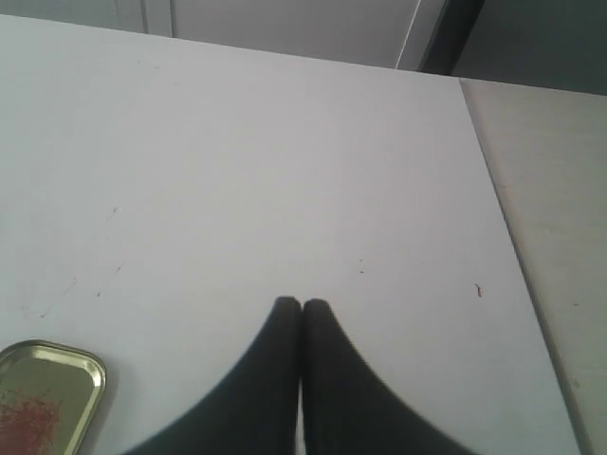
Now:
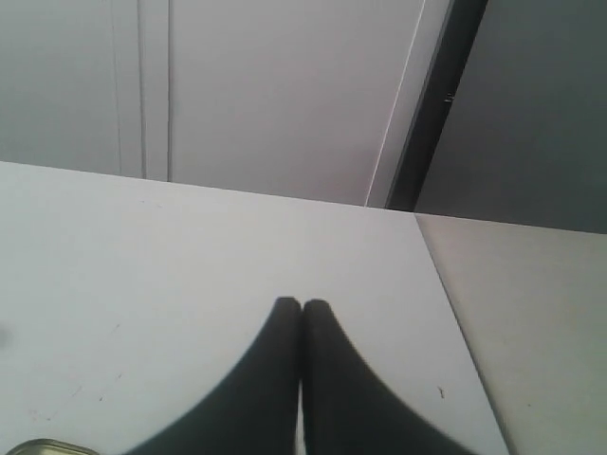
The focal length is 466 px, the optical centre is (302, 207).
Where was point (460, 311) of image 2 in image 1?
[505, 197]
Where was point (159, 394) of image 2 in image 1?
[163, 290]
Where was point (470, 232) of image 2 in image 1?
[523, 101]
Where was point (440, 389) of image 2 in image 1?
[477, 286]
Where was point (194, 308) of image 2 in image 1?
[200, 193]
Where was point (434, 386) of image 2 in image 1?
[471, 283]
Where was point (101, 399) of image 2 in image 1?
[98, 295]
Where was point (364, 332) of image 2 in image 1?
[394, 221]
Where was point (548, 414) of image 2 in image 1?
[597, 315]
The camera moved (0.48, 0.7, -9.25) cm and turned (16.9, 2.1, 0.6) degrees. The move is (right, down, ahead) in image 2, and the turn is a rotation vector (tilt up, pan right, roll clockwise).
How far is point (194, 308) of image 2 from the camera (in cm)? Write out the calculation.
In image 1: (200, 193)
Lens distortion: small
Corrected for the turn = (200, 193) rotated by (-16.9, -2.1, -0.6) degrees = (178, 335)
Disparity in y = 335 - 308 = 27 px
Pixels from centre = 335 - 207 = 128 px
Depth = (focal length · move down - pixels from centre · move ahead) / disparity = (466 · 0.7 - 128 · (-9.25)) / 27 = (326.2 - (-1184)) / 27 = 1510.2 / 27 = 55.9 cm
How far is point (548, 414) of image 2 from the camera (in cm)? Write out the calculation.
In image 1: (597, 315)
Lens distortion: small
Corrected for the turn = (597, 315) rotated by (-16.9, -2.1, -0.6) degrees = (609, 467)
Disparity in x = 609 - 548 = 61 px
Pixels from centre = 609 - 302 = 307 px
Depth = (focal length · move right - pixels from centre · move ahead) / disparity = (466 · 0.48 - 307 · (-9.25)) / 61 = (223.68 - (-2839.75)) / 61 = 3063.43 / 61 = 50.2 cm
